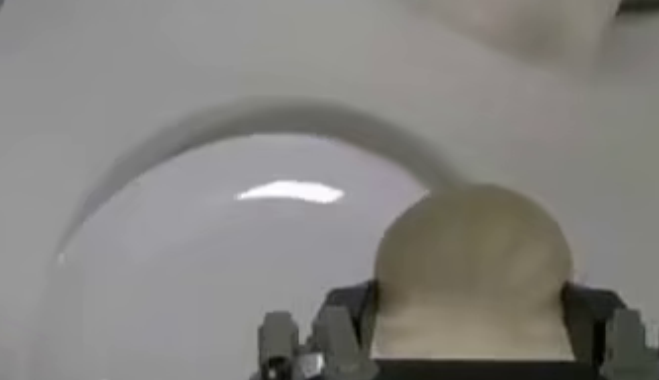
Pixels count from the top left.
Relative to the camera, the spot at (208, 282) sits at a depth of 0.464 meters.
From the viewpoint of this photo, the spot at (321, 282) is 0.466 meters away.
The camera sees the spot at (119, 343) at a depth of 0.464 meters.
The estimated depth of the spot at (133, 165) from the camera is 0.463 meters.
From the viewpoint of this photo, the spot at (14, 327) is 0.469 meters away.
